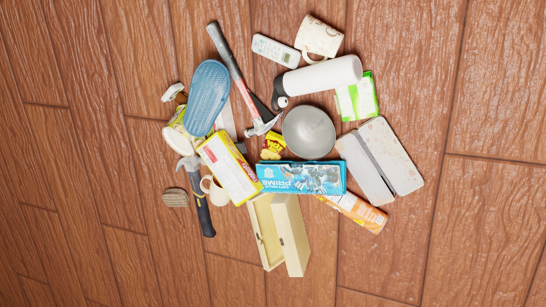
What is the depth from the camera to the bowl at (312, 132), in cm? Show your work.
Edge pixels: (308, 105), (309, 159)
Real span across the view: about 14.4 cm
Span in pixels = sqrt((309 - 308)^2 + (159 - 105)^2) = 54 px
Focal length: about 390 px
Distance from the camera = focal length * real span / span in pixels = 390 * 14.4 / 54 = 104.0 cm
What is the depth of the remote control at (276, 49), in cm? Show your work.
Edge pixels: (252, 40), (299, 62)
Real span across the view: about 13.2 cm
Span in pixels = sqrt((299 - 252)^2 + (62 - 40)^2) = 52 px
Distance from the camera = focal length * real span / span in pixels = 390 * 13.2 / 52 = 99.0 cm
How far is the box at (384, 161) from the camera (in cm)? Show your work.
Edge pixels: (360, 126), (404, 196)
Real span across the view: about 21.3 cm
Span in pixels = sqrt((404 - 360)^2 + (196 - 126)^2) = 83 px
Distance from the camera = focal length * real span / span in pixels = 390 * 21.3 / 83 = 100.1 cm
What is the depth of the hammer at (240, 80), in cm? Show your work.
Edge pixels: (216, 21), (258, 135)
Real span across the view: about 33.1 cm
Span in pixels = sqrt((258 - 216)^2 + (135 - 21)^2) = 121 px
Distance from the camera = focal length * real span / span in pixels = 390 * 33.1 / 121 = 106.7 cm
